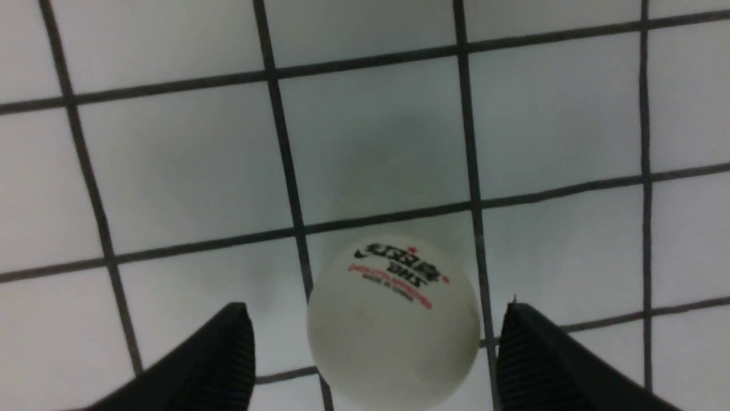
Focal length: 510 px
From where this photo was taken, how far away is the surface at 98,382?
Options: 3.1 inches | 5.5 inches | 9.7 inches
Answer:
5.5 inches
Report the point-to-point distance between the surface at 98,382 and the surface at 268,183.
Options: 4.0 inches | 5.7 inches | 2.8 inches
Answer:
2.8 inches
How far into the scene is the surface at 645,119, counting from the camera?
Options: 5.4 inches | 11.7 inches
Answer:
5.4 inches
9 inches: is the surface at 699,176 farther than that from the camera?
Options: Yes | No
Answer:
No
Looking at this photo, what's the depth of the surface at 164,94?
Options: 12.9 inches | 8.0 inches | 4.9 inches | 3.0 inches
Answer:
4.9 inches
